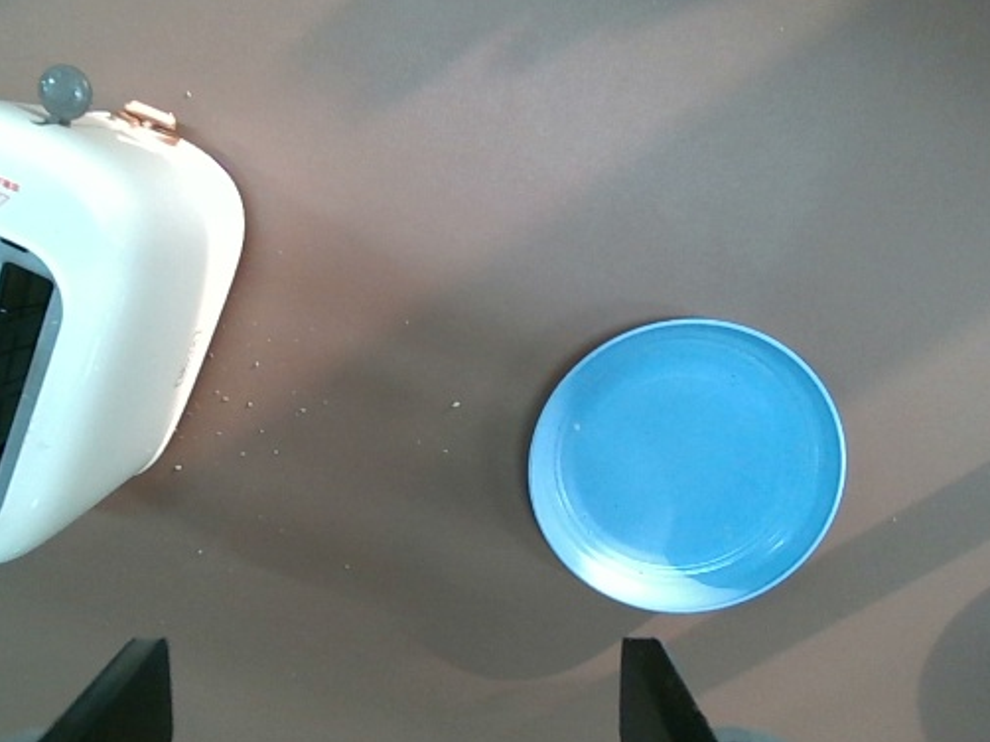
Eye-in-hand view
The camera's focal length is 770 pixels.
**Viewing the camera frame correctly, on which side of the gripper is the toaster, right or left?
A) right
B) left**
B) left

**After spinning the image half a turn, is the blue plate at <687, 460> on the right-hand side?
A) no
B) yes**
A) no

